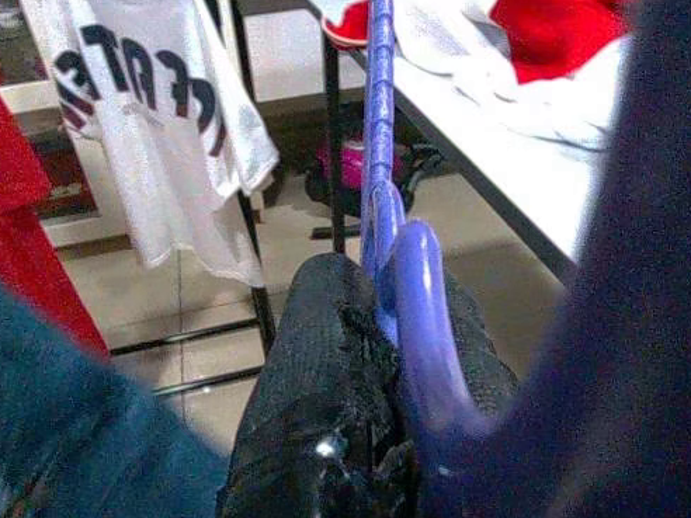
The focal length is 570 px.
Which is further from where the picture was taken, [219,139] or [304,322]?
[219,139]

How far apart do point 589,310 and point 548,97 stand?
15.68 inches

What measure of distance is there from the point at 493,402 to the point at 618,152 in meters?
0.03

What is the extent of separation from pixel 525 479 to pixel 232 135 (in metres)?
0.73

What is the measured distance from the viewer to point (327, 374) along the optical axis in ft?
0.21

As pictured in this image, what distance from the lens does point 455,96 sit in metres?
0.47

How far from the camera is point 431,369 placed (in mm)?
64

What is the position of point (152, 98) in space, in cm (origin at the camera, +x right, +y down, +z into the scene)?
(-27.8, -23.0, 79.9)

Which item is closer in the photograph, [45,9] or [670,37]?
[670,37]

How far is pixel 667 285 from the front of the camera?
0.171 ft

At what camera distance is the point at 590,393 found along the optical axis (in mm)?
60

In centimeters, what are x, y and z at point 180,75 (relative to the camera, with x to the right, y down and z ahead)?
(-22.0, -24.5, 74.1)

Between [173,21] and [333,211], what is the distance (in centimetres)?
45.5

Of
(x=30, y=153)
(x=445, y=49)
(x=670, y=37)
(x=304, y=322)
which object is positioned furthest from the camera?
(x=30, y=153)

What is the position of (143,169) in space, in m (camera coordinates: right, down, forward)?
(-0.323, -0.144, 0.896)

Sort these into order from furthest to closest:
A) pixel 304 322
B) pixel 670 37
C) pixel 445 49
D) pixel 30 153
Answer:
pixel 30 153 → pixel 445 49 → pixel 304 322 → pixel 670 37

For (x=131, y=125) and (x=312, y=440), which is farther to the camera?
(x=131, y=125)

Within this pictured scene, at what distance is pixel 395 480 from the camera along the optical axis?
64mm

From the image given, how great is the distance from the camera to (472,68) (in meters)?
0.48

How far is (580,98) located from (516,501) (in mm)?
392

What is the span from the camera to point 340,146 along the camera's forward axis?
0.98m

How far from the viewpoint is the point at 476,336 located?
7.1 centimetres

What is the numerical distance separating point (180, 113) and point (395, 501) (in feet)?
2.60
